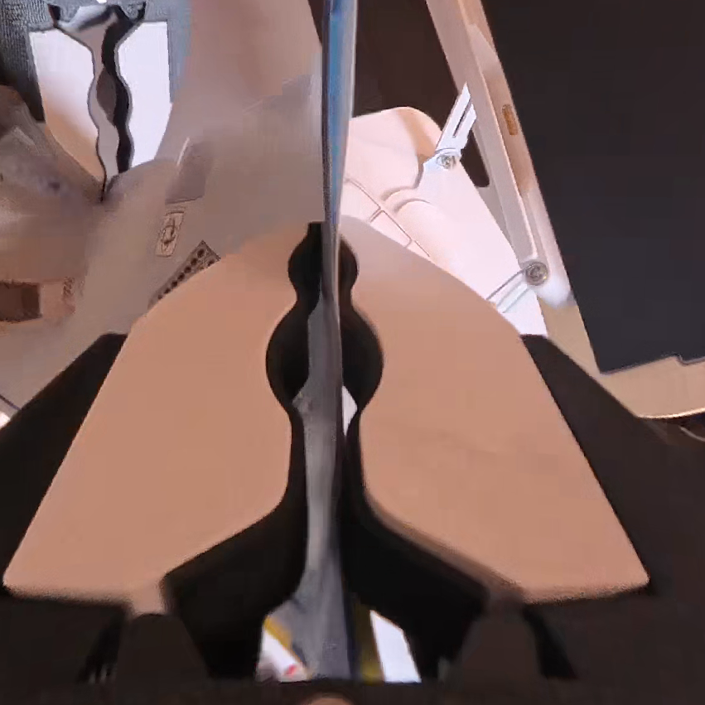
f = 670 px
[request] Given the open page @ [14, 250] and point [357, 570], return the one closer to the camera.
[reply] Point [357, 570] is closer.
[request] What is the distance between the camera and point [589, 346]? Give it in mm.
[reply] Roughly 323 millimeters from the viewpoint.
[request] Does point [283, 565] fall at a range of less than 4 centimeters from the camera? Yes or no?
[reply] No.
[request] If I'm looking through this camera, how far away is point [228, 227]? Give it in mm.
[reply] Roughly 199 millimeters from the viewpoint.
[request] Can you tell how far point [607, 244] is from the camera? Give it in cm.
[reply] 32 centimeters, roughly.
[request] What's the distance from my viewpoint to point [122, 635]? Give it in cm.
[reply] About 6 centimeters from the camera.
